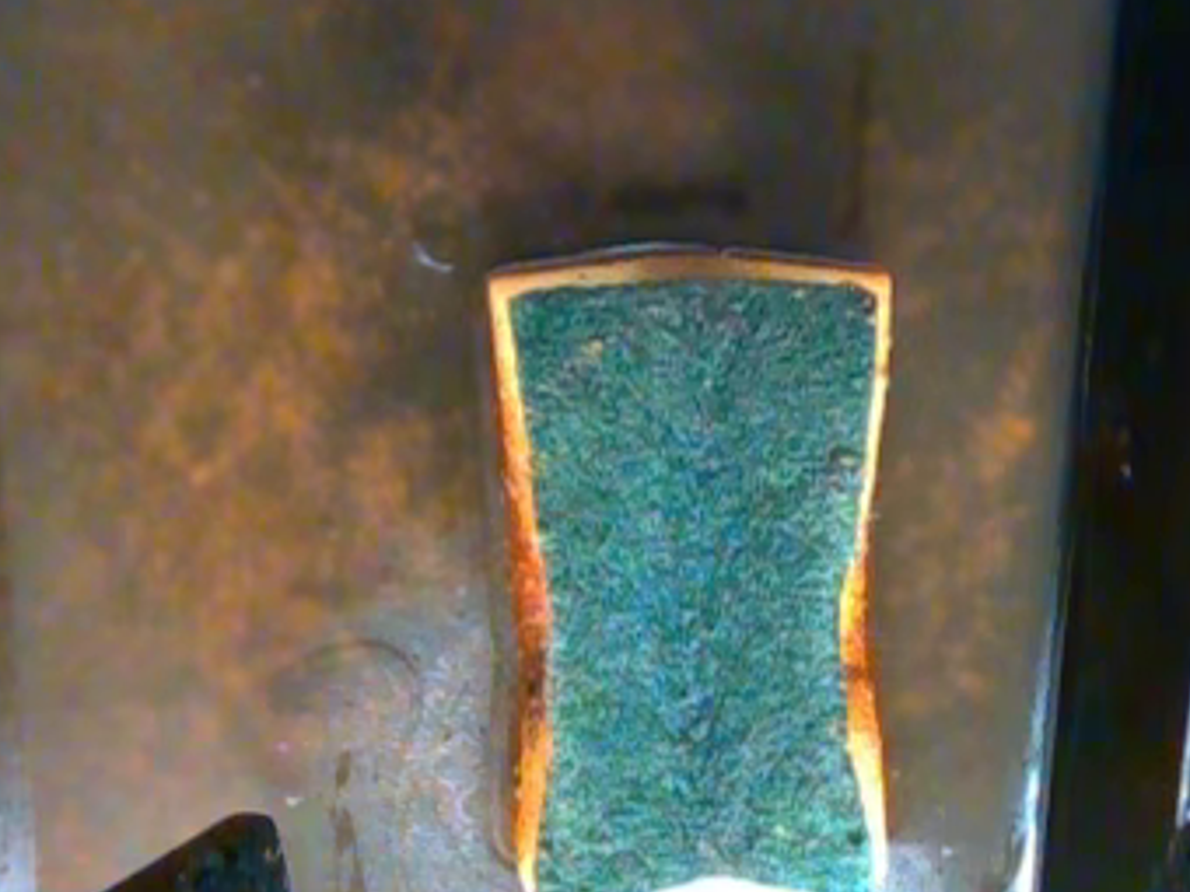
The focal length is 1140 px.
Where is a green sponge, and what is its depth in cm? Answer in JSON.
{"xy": [687, 365], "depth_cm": 14.4}
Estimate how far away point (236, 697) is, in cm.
17.7
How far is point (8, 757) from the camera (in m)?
0.18
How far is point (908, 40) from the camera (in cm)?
16.5
